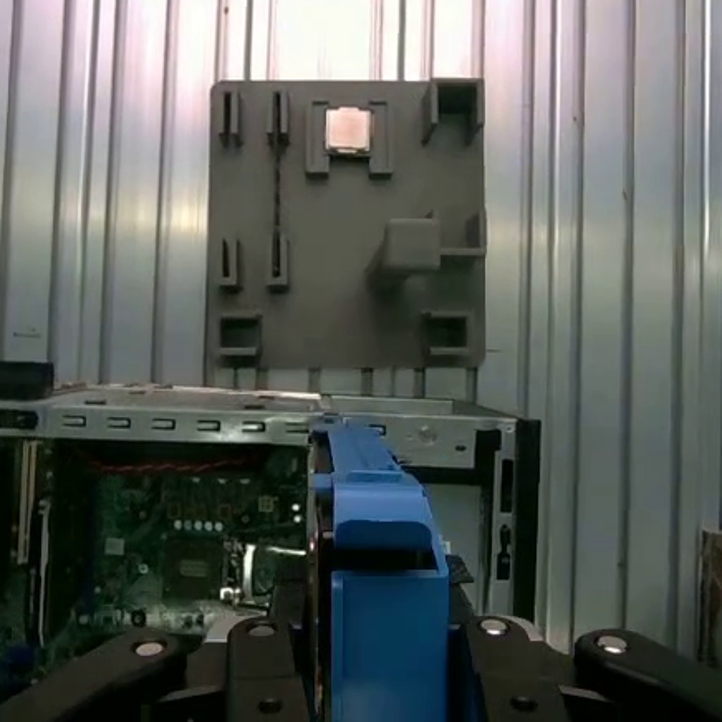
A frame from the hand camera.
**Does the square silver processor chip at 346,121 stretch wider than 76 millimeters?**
No

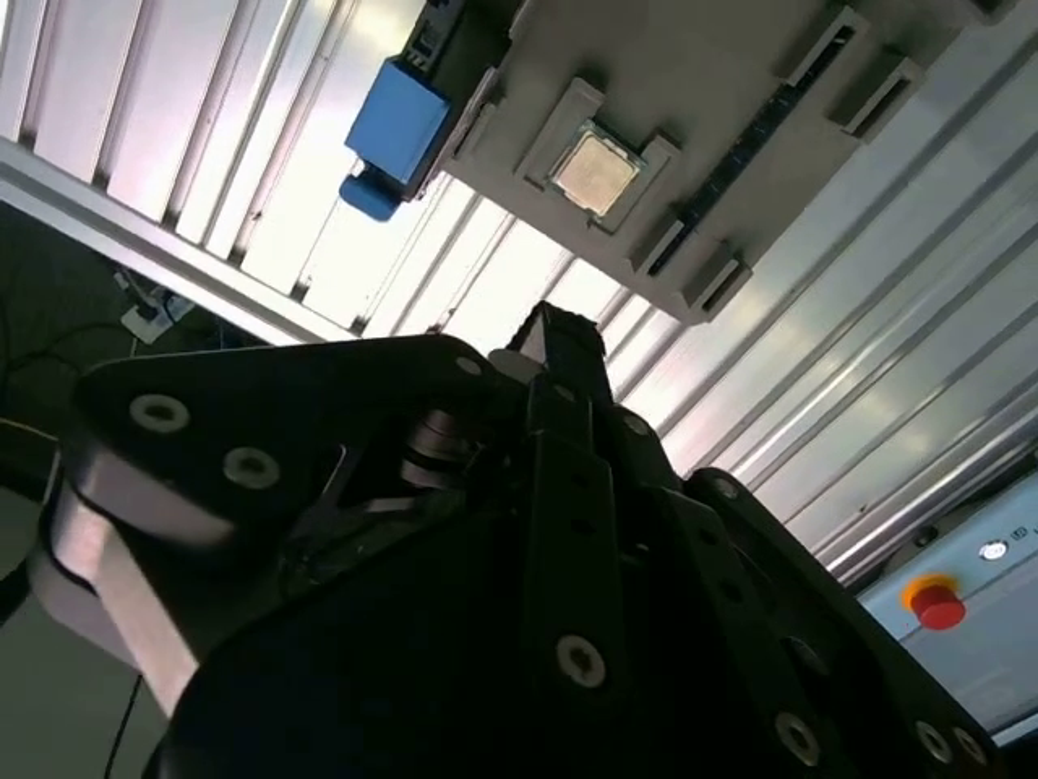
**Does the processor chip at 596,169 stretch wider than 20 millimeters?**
Yes

